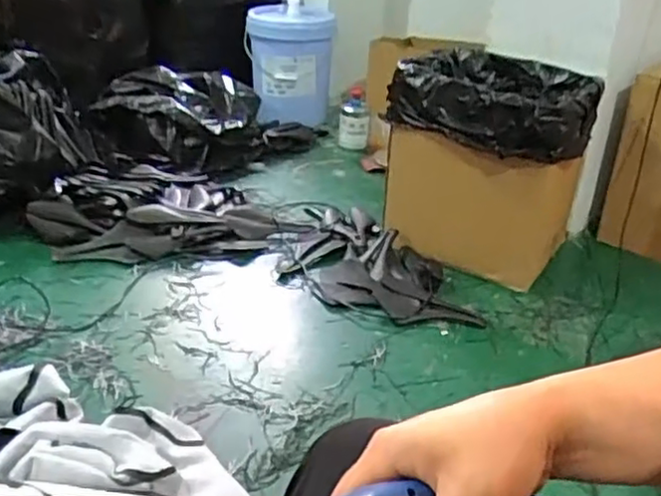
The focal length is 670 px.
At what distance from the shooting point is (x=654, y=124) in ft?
4.843

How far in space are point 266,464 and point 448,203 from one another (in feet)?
2.583

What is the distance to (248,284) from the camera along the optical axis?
1.434 metres

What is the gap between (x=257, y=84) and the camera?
2.178 metres

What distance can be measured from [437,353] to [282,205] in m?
0.680

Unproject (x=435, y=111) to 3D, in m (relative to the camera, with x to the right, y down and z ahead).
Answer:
(0.216, -0.282, 1.368)

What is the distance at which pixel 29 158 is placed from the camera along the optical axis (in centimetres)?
146.6

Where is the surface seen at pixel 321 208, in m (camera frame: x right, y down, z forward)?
(-0.025, -0.103, 1.744)

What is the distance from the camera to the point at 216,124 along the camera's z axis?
6.182 feet

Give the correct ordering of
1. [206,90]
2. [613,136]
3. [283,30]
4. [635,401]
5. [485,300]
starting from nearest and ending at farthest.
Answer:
1. [635,401]
2. [485,300]
3. [613,136]
4. [206,90]
5. [283,30]

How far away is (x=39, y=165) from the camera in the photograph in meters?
1.469

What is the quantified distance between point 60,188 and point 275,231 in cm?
49.1

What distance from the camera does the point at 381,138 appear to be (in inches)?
85.23

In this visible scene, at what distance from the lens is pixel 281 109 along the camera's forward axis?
2.246 metres

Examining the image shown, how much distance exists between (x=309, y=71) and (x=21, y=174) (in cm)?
106.2

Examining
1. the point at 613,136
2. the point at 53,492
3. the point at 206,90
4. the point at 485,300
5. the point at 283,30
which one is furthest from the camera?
the point at 283,30

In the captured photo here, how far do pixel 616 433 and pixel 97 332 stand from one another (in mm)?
1100

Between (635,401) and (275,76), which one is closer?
(635,401)

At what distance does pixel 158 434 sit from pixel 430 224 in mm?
815

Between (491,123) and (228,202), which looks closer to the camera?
(491,123)

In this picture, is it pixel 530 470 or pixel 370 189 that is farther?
pixel 370 189

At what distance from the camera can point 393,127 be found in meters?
1.430

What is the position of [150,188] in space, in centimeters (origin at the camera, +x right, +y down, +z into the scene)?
(-42.4, -14.0, 156.8)
